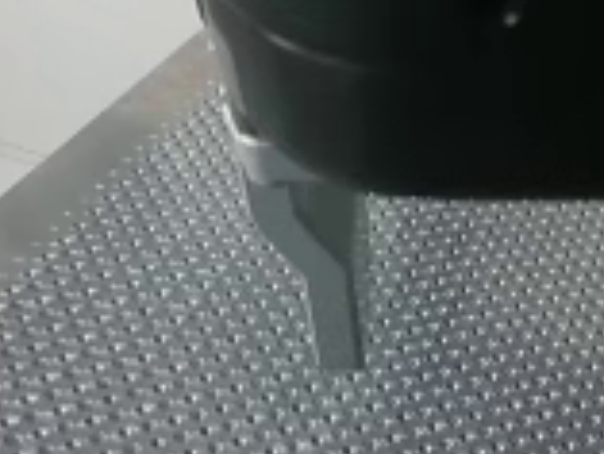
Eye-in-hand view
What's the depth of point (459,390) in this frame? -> 720 mm
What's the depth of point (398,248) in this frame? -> 841 mm
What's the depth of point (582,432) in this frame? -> 698 mm
